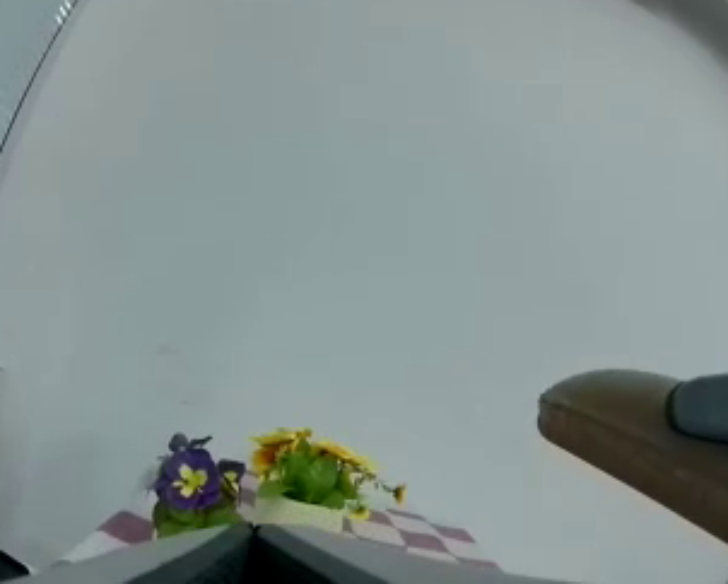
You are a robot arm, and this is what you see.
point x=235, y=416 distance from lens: 638 mm
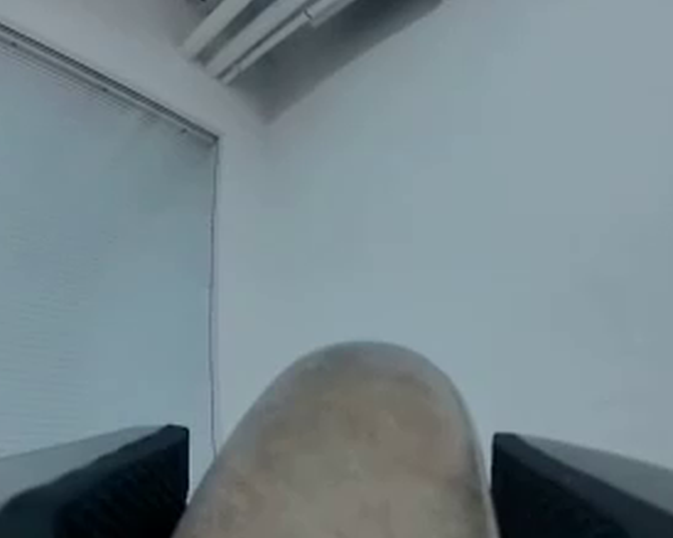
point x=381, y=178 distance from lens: 1249 mm
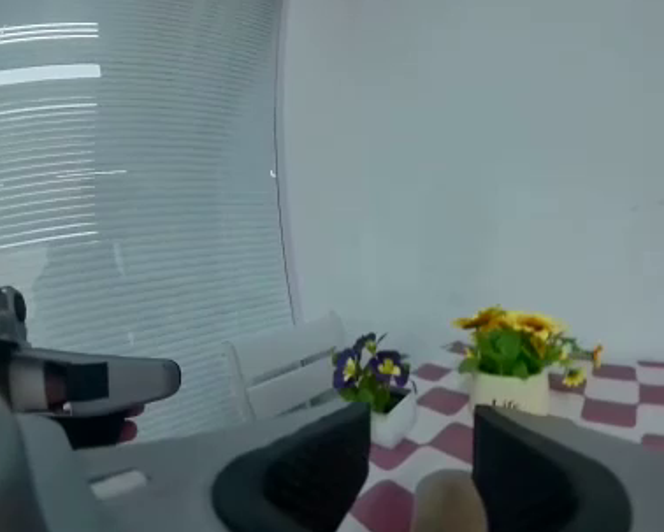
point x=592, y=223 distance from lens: 327 mm
